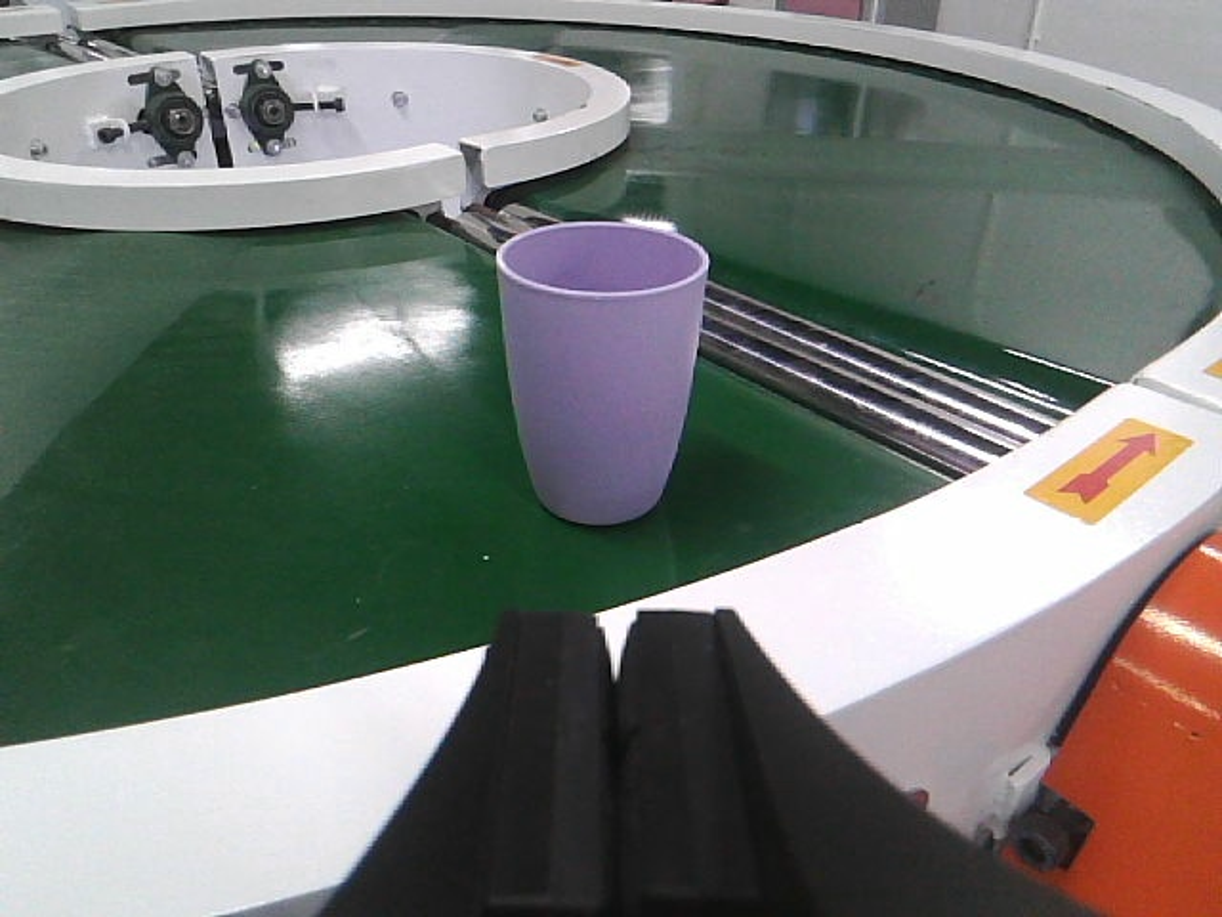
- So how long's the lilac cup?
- Tip to tip, the lilac cup measures about 12.0 cm.
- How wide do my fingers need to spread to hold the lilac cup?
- From the image, the width of the lilac cup is estimated at 6.8 cm.
